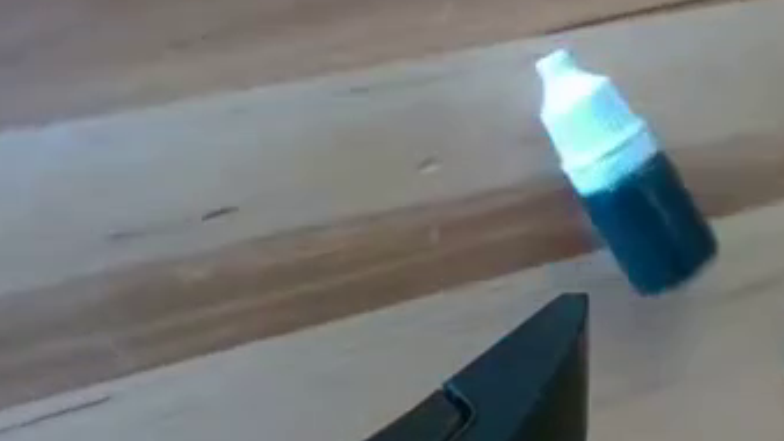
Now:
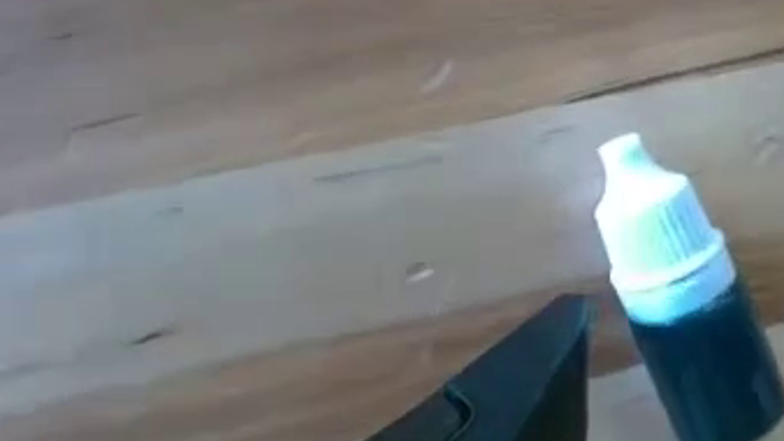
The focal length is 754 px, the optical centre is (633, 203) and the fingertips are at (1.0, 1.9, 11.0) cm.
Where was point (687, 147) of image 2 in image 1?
[638, 73]
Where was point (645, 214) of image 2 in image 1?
[576, 107]
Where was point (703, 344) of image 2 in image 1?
[637, 202]
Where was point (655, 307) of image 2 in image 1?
[593, 180]
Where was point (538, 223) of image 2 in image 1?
[518, 128]
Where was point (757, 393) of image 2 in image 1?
[682, 241]
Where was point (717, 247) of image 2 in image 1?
[639, 127]
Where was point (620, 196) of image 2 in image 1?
[556, 95]
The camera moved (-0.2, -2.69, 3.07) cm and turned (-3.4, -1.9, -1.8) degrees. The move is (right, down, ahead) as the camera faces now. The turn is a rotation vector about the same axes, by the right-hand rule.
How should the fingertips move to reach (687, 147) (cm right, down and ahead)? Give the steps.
In image 1: (638, 73)
Lens distortion: small
With the camera's turn undone = (638, 73) rotated by (3.4, 1.9, 1.8) degrees = (668, 27)
Parallax in y = 27 - 147 = -120 px
Pixels from centre = 27 - 203 = -176 px
Depth = (focal length × move down - pixels from centre × move ahead) / parallax = (754 × (-2.69) - (-176) × 3.07) / (-120) = (-2028.26 - (-540.32)) / (-120) = -1487.94 / (-120) = 12.4 cm
Right of the camera = (x - centre x) × depth / focal length = (687 - 633) × 12.4 / 754 = 0.9 cm
Down from the camera = (y - centre y) × depth / focal length = (147 - 203) × 12.4 / 754 = -0.9 cm
From the fingertips = (right, down, depth) - fingertips = (0.9, -0.9, 12.4) - (1.0, 1.9, 11.0) = (-0.1, -2.8, 1.4) cm
Between the fingers? no
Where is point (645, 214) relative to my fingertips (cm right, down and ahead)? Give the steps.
In image 1: (576, 107)
Lens distortion: small
With the camera's turn undone = (576, 107) rotated by (3.4, 1.9, 1.8) degrees = (604, 60)
Parallax in y = 60 - 214 = -154 px
Pixels from centre = 60 - 203 = -143 px
Depth = (focal length × move down - pixels from centre × move ahead) / parallax = (754 × (-2.69) - (-143) × 3.07) / (-154) = (-2028.26 - (-439.01)) / (-154) = -1589.25 / (-154) = 10.3 cm
Right of the camera = (x - centre x) × depth / focal length = (645 - 633) × 10.3 / 754 = 0.2 cm
Down from the camera = (y - centre y) × depth / focal length = (214 - 203) × 10.3 / 754 = 0.2 cm
From the fingertips = (right, down, depth) - fingertips = (0.2, 0.2, 10.3) - (1.0, 1.9, 11.0) = (-0.8, -1.7, -0.7) cm
Between the fingers? no
